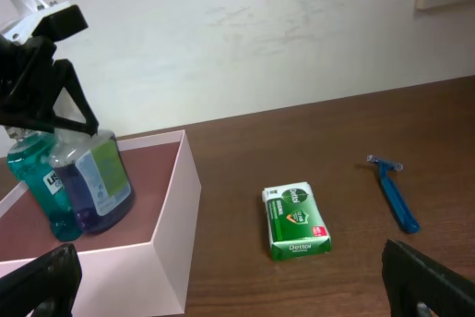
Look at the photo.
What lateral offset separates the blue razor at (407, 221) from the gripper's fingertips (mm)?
Right 182 mm.

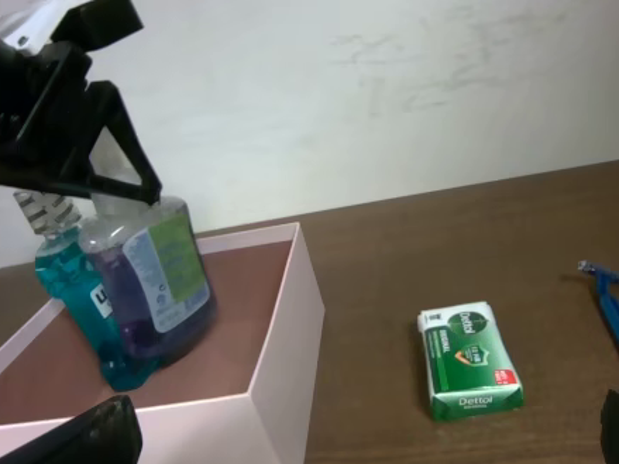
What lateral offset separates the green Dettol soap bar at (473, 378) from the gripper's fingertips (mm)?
Right 72 mm.

